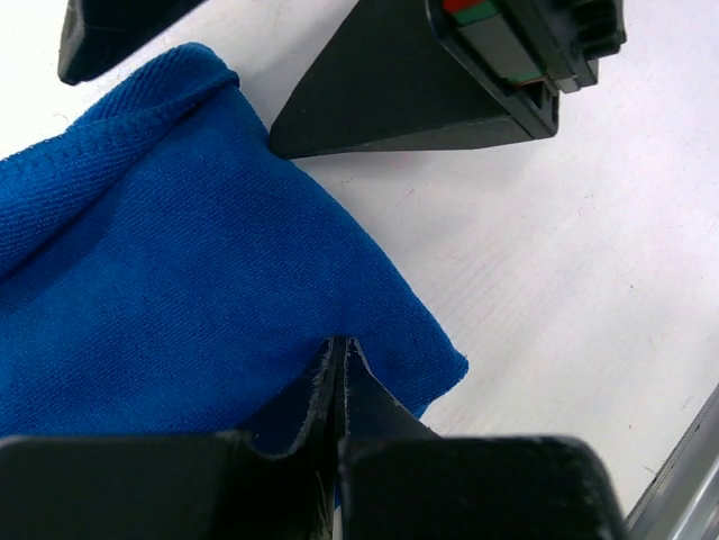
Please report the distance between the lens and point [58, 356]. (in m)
0.122 m

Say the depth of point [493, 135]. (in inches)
4.4 in

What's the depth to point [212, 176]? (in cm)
13.6 cm

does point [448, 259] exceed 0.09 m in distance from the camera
yes

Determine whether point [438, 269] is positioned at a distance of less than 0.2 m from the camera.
yes

